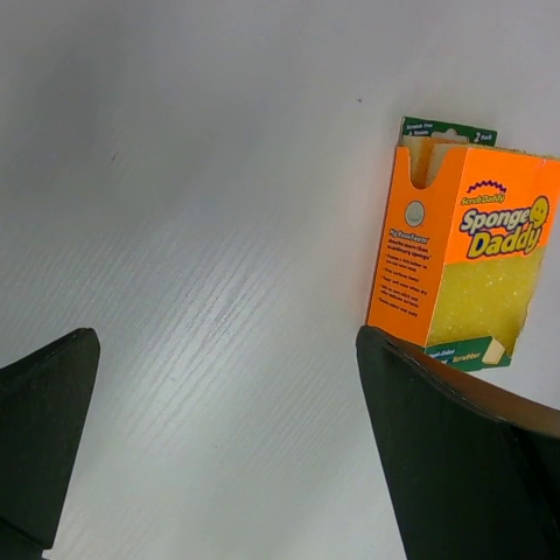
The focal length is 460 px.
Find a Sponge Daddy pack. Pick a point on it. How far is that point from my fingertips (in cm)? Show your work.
Where the fingertips would meet: at (225, 339), depth ~ 14.9 cm
Sponge Daddy pack: at (471, 204), depth ~ 21.6 cm
Forward = object depth - fingertip depth = 21.6 - 14.9 = 6.7 cm
Right of the fingertips ~ 11.8 cm
Down from the fingertips ~ -5.5 cm
Straight-line distance = sqrt(forward**2 + right**2 + down**2) = sqrt(6.7**2 + 11.8**2 + (-5.5)**2) = 14.6 cm
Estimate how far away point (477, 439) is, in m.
0.077
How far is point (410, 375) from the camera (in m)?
0.105
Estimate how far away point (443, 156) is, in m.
0.219
